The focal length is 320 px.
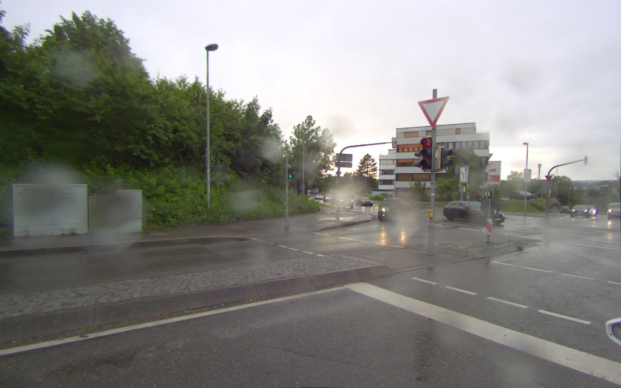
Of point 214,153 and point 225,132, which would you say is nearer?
point 214,153

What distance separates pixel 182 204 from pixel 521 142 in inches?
1495

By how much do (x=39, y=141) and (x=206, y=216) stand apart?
6.85 m

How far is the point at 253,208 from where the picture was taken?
18.1 metres

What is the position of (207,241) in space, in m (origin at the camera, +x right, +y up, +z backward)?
(-3.40, -1.39, -10.24)

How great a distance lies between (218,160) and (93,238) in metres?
10.8

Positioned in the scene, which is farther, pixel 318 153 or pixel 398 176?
pixel 398 176

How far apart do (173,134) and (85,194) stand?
6804 millimetres

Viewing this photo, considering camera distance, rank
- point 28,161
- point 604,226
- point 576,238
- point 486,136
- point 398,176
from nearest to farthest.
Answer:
point 28,161 → point 576,238 → point 604,226 → point 486,136 → point 398,176

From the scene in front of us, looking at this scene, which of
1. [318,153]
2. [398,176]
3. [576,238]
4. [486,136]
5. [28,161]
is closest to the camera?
[28,161]

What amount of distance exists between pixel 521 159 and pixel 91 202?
41.2m

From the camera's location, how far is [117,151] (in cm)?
1505

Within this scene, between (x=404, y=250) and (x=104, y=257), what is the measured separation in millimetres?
9738

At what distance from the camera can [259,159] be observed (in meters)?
23.0

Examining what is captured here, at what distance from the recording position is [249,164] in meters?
24.9

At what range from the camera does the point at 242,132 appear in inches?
886

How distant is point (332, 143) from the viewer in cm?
4763

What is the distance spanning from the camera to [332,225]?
1583 centimetres

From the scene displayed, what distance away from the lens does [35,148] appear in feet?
41.3

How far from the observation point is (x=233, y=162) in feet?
73.9

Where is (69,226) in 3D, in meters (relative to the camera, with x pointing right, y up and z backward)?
(-7.83, -0.92, -10.22)

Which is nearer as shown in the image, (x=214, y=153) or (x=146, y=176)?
(x=146, y=176)

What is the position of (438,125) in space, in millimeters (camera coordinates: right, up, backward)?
(3309, 1798, -8377)
